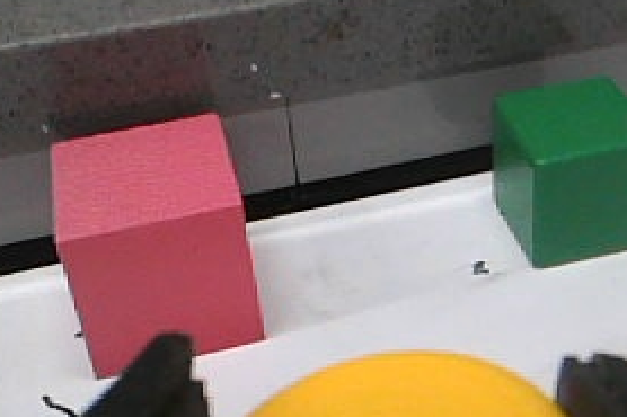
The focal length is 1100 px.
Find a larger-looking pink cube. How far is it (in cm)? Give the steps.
Location: (152, 240)
Endpoints: (63, 263), (244, 227)
Size in the image = √((244 − 63)² + (263 − 227)²) = 185 px
Real size ≈ 5.7 cm
Depth = focal length × real size / size in the image = 1100 × 5.7 / 185 = 33.9 cm
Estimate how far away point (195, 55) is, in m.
0.400
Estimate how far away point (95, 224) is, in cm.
35.0
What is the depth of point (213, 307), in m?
0.374
